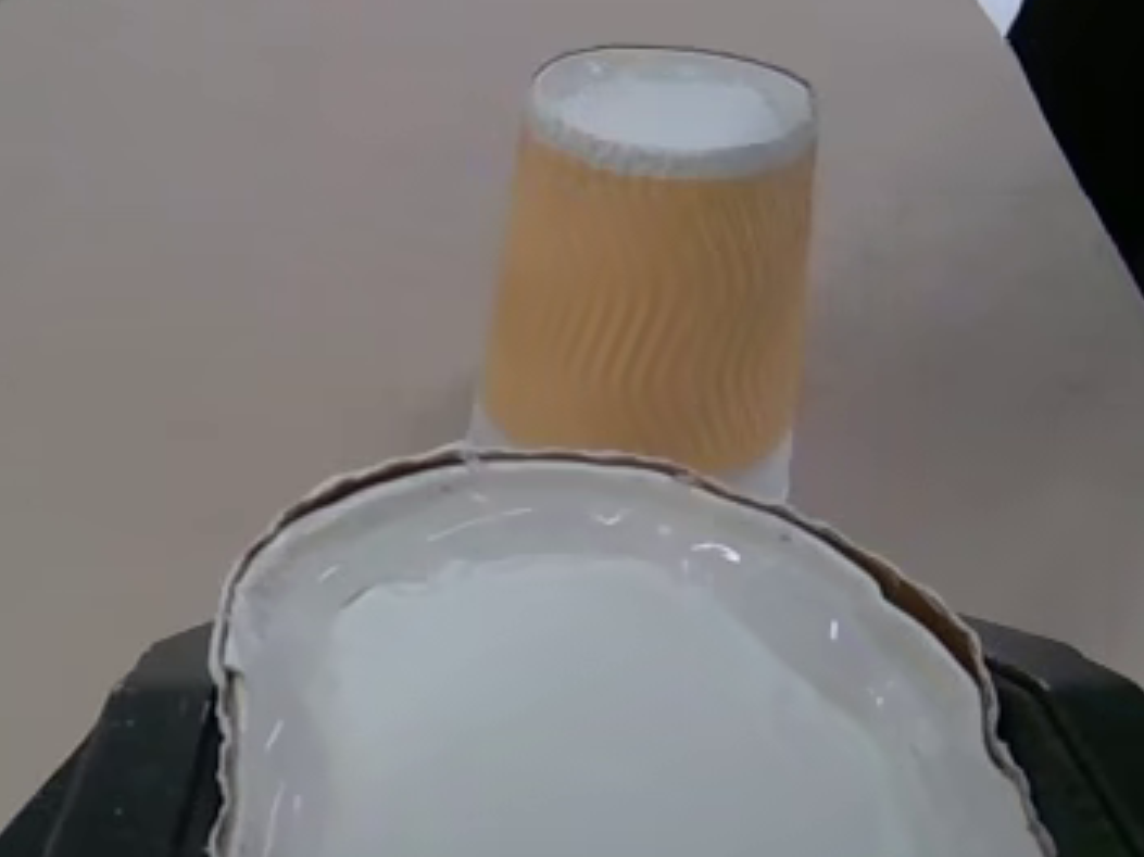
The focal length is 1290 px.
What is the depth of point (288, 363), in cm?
29.0
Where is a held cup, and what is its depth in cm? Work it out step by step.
Position in the image: (650, 268)
Endpoints: (502, 240), (802, 285)
Apparent span = √((802 − 502)² + (285 − 240)²) = 303 px
Actual span ≈ 5.1 cm
Depth = focal length × actual span / apparent span = 1290 × 5.1 / 303 = 21.7 cm
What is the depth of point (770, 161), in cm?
19.8
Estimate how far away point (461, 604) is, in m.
0.082
